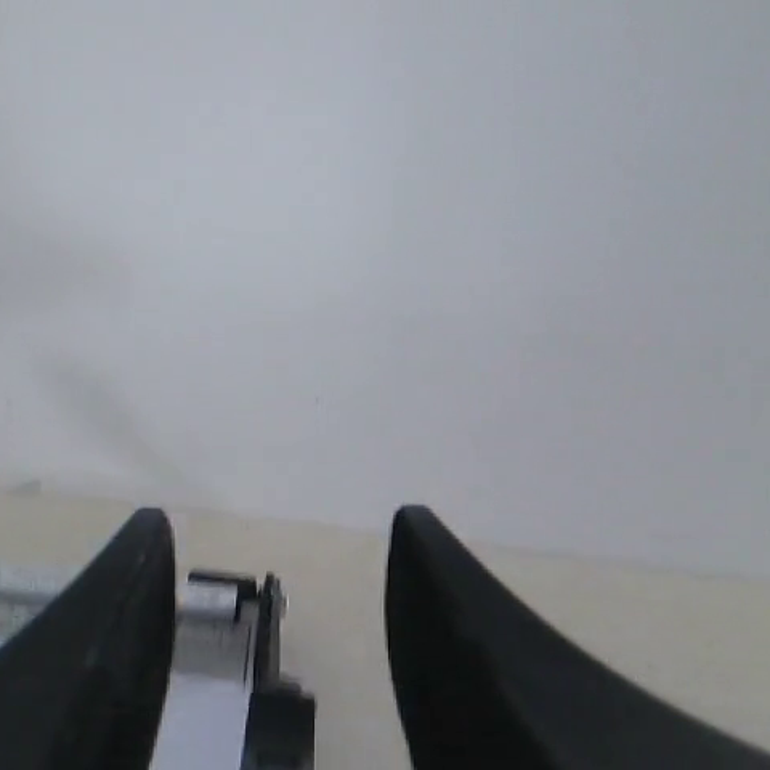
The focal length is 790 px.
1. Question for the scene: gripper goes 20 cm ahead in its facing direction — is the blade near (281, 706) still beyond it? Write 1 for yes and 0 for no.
0
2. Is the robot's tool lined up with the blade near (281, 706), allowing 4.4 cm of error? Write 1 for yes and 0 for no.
0
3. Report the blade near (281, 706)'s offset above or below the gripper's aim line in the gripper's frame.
10.5 cm down
